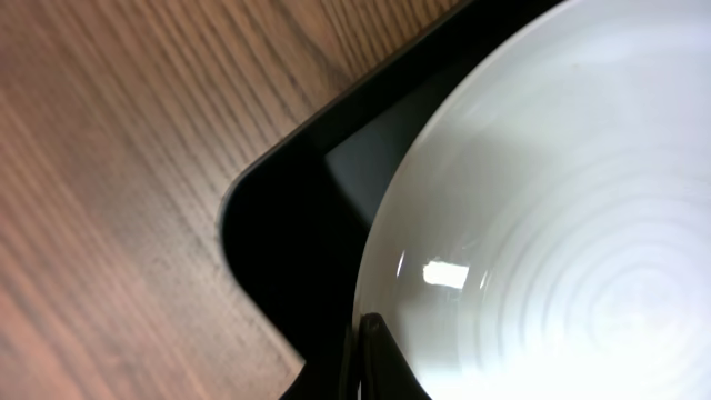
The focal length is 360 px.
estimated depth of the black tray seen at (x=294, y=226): 0.138 metres
